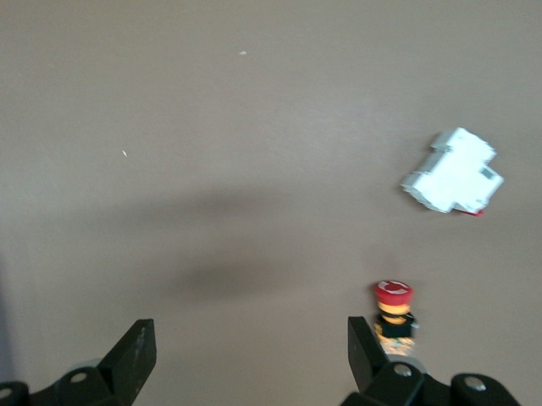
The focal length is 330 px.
Work out which of pixel (x=216, y=234) and pixel (x=402, y=388) is closer to the camera.
Pretty sure it's pixel (x=402, y=388).
Give the depth of pixel (x=410, y=95) relative to the camera.
Depth: 34.3 centimetres.
Work out how far pixel (x=261, y=17) is from the camera's viewpoint.
The depth is 33.7 centimetres.
Camera-to-pixel (x=235, y=337) range?
Roughly 37.7 centimetres.
Checking: how far is pixel (x=238, y=343) from my camera right now?
Approximately 37.8 centimetres.
